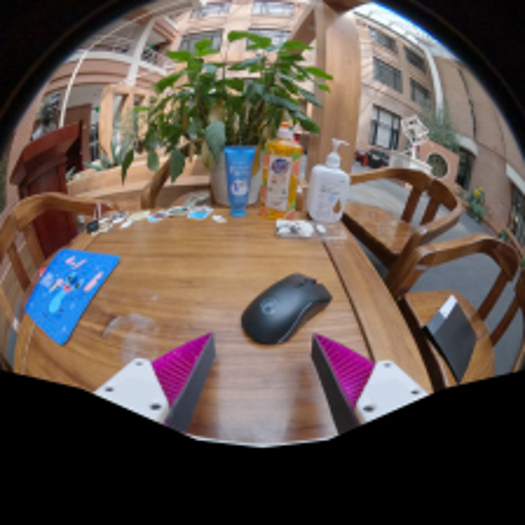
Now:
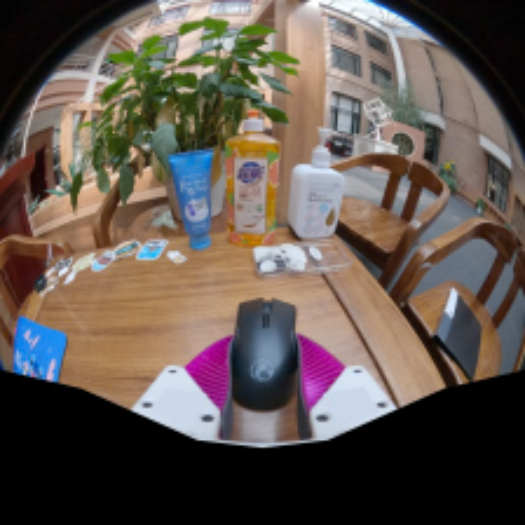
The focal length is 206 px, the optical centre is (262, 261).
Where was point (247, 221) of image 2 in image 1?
[274, 200]
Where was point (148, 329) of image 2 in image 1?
[193, 255]
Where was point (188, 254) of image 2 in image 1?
[228, 218]
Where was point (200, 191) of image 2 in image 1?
[243, 174]
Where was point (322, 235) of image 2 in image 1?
[330, 220]
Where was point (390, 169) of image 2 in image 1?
[412, 184]
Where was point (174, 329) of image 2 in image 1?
[212, 256]
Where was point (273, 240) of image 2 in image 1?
[292, 217]
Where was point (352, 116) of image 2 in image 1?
[392, 131]
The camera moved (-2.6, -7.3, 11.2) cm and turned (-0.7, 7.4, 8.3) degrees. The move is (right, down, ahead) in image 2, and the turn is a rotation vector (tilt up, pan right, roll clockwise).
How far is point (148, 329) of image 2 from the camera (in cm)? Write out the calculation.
Same point in image 1: (193, 255)
Lens distortion: too large to triangulate
Depth ≈ 20.2 cm
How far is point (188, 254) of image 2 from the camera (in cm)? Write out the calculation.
Same point in image 1: (228, 218)
Lens distortion: small
With the camera's turn undone = (228, 218) rotated by (0.7, -7.4, -8.3) degrees = (194, 221)
Disparity in y = 221 - 254 = -33 px
Pixels from centre = 221 - 261 = -40 px
Depth = (focal length · move down - pixels from centre · move ahead) / disparity = (206 · (-7.3) - (-40) · 11.2) / (-33) = (-1503.8 - (-448)) / (-33) = -1055.8 / (-33) = 32.0 cm
